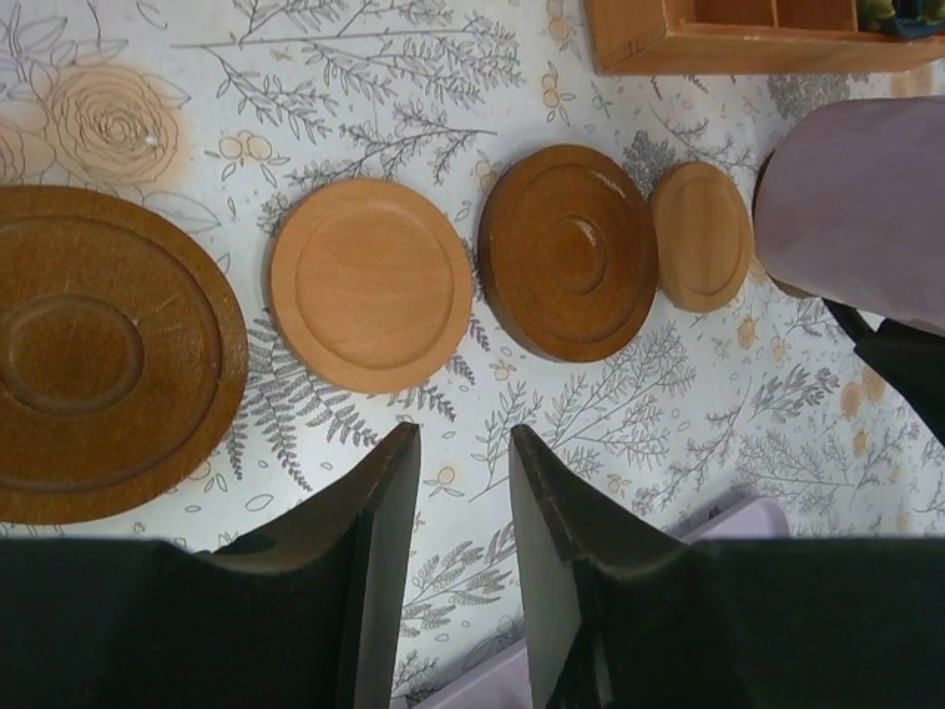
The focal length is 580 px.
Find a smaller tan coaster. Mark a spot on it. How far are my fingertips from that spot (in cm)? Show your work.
Where the fingertips would meet: at (462, 434), depth: about 14.9 cm
Smaller tan coaster: at (703, 237), depth: about 34.3 cm
Forward = object depth - fingertip depth = 34.3 - 14.9 = 19.4 cm
Right of the fingertips: about 14.0 cm
Down from the fingertips: about -9.4 cm
Distance = sqrt(forward^2 + right^2 + down^2) = sqrt(19.4^2 + 14.0^2 + (-9.4)^2) = 25.7 cm
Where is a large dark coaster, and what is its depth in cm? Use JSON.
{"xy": [104, 355], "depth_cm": 19.2}
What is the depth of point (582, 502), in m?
0.092
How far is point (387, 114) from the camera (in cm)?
24.7
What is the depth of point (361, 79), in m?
0.240
